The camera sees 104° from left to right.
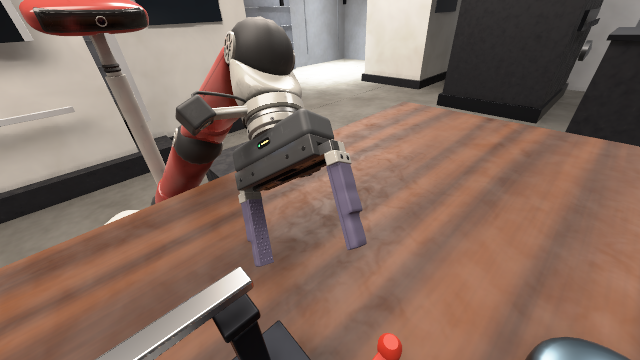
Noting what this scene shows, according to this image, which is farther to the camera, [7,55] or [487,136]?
[7,55]

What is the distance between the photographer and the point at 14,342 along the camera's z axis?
10.77 inches

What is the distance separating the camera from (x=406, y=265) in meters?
0.33

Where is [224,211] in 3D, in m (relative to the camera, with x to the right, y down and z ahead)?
(-0.169, 0.056, 0.446)

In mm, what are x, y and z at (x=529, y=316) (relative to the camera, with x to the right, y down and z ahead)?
(224, 146, 269)

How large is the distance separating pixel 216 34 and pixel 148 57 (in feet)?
2.30

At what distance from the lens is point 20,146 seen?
5.929 ft

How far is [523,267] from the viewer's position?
1.047 feet

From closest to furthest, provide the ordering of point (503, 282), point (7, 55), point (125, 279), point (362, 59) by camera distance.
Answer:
point (503, 282) → point (125, 279) → point (7, 55) → point (362, 59)

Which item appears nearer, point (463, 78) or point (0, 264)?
point (0, 264)

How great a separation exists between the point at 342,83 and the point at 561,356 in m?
5.26

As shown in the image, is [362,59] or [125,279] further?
[362,59]

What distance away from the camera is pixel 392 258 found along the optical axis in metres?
0.34

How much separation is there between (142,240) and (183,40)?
8.896 feet

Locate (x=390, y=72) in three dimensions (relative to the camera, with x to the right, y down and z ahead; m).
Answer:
(1.303, -1.988, 4.641)

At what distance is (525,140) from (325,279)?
2.046 feet

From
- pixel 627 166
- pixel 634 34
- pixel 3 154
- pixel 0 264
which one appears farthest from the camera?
pixel 3 154

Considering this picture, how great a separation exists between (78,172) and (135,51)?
1142 millimetres

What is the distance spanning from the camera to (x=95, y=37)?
69.1cm

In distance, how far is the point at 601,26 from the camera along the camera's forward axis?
11.152 ft

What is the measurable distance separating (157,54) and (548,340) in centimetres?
302.6

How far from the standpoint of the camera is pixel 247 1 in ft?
17.54

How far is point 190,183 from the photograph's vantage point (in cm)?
64.5
